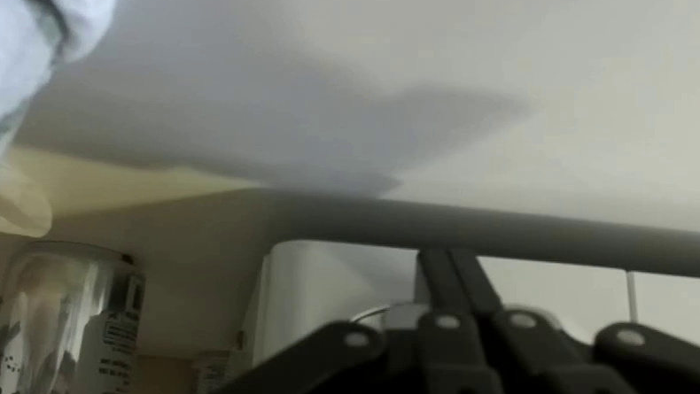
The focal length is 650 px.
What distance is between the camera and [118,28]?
118 millimetres

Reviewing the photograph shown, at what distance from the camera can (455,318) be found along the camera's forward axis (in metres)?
0.128

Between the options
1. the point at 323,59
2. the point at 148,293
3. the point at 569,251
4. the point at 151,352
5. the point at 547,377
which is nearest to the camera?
the point at 547,377

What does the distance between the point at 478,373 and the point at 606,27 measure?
61 millimetres

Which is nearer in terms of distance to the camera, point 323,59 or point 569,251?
point 323,59

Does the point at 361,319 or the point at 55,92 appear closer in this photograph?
the point at 55,92

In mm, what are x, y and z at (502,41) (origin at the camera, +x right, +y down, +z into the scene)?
(26, -27, 115)

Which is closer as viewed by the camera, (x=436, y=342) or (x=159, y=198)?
(x=436, y=342)

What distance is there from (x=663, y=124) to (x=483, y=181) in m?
0.046

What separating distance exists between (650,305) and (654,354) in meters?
0.082

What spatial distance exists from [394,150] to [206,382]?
409 millimetres

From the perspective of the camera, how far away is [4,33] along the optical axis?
0.284 ft

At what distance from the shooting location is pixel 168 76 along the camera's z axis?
13.3 cm

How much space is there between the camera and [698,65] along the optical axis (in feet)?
0.390

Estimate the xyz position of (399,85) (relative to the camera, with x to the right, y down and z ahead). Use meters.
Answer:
(0.010, -0.022, 0.131)

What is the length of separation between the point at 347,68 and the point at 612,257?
0.455 feet

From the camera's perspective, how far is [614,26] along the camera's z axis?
4.34 inches

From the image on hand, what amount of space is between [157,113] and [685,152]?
0.392 feet

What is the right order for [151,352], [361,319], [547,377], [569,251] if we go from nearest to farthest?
[547,377] < [361,319] < [569,251] < [151,352]

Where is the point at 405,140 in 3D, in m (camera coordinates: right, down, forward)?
(0.013, -0.013, 0.153)

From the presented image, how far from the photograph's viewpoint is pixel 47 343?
0.230m

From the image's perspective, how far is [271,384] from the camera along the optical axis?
0.344 ft

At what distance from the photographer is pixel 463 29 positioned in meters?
0.113
